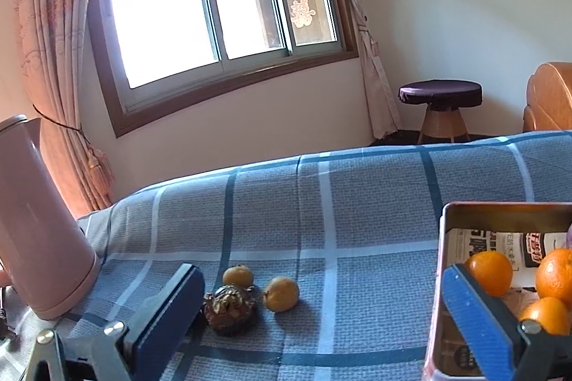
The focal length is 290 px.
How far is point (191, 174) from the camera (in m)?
1.139
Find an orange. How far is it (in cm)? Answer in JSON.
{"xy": [489, 269], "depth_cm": 16.1}
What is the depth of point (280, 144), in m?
1.560
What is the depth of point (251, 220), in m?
0.281
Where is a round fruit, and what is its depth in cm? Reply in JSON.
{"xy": [282, 292], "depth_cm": 19.8}
